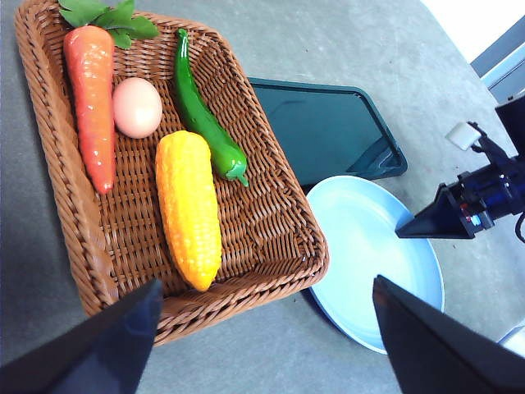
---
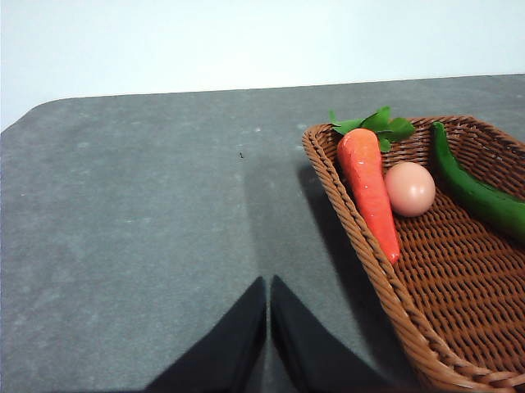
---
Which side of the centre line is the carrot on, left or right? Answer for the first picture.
Left.
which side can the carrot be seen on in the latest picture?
Right.
